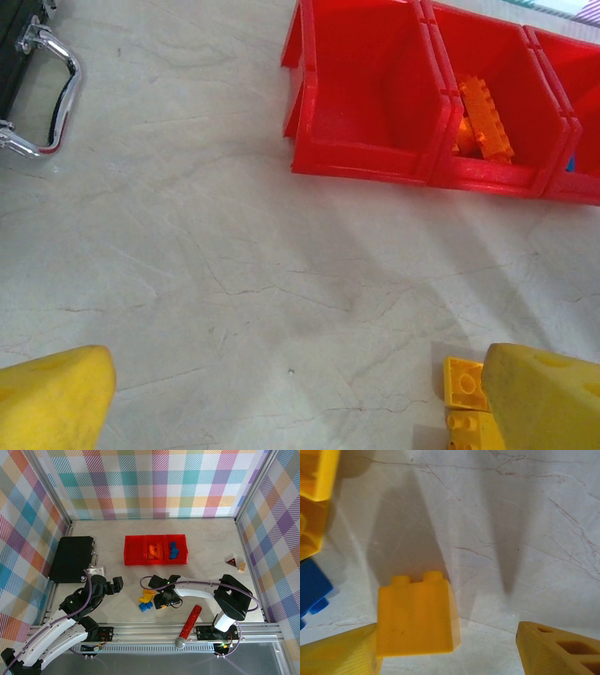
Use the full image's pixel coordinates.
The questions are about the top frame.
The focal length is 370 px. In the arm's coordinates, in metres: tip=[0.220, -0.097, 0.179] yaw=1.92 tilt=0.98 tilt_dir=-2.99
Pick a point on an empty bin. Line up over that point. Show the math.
Empty bin: at (365, 94)
Where the gripper would land: (223, 400)
Error right in the image ≈ 0.119 m
Error up in the image ≈ 0.288 m
Image right, in the arm's axes = (cos(yaw), sin(yaw)) = (cos(1.92), sin(1.92)) = (-0.342, 0.940)
Image up, in the arm's axes = (-sin(yaw), cos(yaw)) = (-0.940, -0.342)
Move = error right * image right + error up * image up = 0.119 * (-0.342, 0.940) + 0.288 * (-0.940, -0.342) = (-0.311, 0.013) m
Goal = tip + move = (0.220, -0.097) + (-0.311, 0.013) = (-0.091, -0.084) m
Length of the move = sqrt((-0.311)^2 + 0.013^2) = 0.311 m
Lined up already (within 0.02 m)? 0.311 >= 0.02, so no
